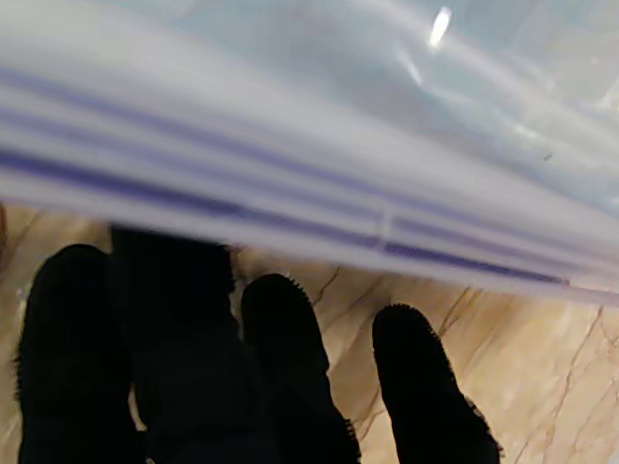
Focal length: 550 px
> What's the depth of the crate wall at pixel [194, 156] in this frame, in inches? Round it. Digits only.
5
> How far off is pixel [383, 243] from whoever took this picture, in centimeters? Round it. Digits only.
15
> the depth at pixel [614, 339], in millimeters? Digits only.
251
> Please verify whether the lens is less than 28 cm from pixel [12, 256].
yes
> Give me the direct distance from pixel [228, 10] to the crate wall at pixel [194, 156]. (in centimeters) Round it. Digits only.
3
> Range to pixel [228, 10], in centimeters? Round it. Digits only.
11
